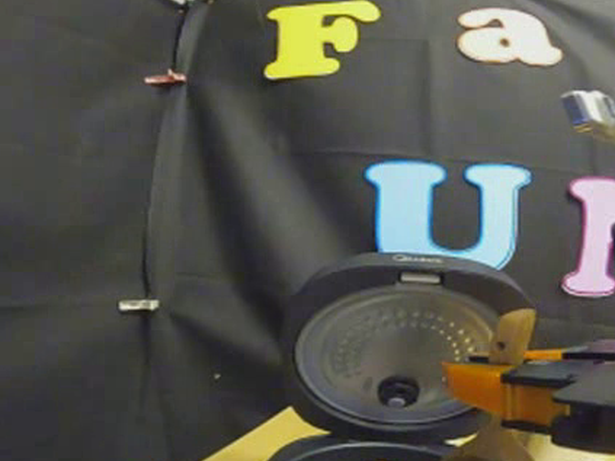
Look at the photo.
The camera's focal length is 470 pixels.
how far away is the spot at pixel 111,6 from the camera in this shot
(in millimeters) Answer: 968 mm.
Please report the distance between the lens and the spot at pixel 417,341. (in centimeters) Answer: 43.1 cm.
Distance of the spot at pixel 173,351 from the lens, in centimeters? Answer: 108.0 cm.
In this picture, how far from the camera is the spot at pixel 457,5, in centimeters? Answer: 91.3 cm.
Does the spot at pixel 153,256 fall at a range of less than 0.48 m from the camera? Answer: No.
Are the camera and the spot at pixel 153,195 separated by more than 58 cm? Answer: Yes.
